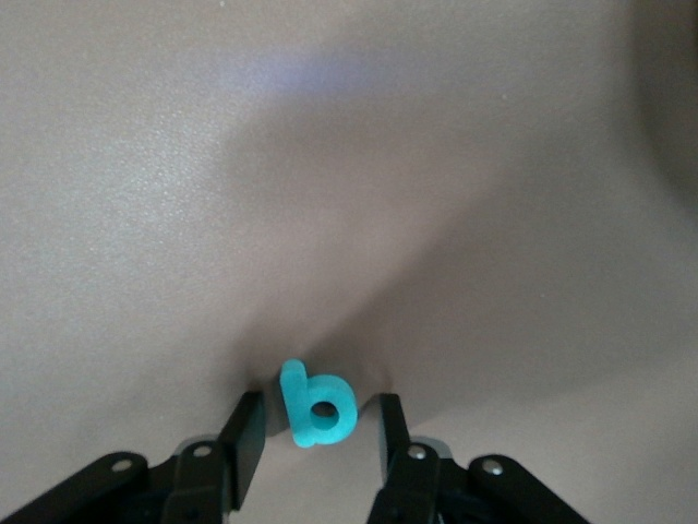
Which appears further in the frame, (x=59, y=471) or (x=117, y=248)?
(x=59, y=471)

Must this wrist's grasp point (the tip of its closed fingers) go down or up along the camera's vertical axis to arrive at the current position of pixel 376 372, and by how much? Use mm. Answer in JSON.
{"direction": "up", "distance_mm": 20}

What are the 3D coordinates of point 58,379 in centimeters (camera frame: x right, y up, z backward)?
(-10.7, -4.2, -15.2)

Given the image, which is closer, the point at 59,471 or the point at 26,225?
the point at 26,225

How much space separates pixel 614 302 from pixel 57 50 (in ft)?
0.66

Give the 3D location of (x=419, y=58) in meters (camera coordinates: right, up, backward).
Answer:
(0.021, 0.063, -0.129)

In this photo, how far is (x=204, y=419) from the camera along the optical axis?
6.23 inches

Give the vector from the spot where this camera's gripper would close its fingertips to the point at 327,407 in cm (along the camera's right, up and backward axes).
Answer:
(0.2, 0.7, 0.9)

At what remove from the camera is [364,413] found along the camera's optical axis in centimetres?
16.0

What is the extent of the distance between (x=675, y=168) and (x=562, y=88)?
0.159 ft

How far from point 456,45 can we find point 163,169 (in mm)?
100

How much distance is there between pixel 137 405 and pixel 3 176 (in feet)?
0.29

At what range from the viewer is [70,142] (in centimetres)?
13.2

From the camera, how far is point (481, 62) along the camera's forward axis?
0.13 meters

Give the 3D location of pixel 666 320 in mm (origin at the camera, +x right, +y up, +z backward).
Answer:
(117, -21, -154)

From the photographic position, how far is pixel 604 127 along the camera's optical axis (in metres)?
0.14

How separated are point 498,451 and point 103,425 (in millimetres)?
153

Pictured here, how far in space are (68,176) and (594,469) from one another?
0.22 m

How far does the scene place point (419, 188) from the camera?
13.9cm

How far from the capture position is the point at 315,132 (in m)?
0.13

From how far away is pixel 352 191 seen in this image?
0.14 metres

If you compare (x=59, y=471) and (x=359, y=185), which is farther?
(x=59, y=471)

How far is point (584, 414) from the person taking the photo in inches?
6.43

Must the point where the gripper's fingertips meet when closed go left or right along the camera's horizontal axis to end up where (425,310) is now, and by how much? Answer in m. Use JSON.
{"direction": "right", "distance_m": 0.037}

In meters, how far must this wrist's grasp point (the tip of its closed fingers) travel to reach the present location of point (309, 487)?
0.03
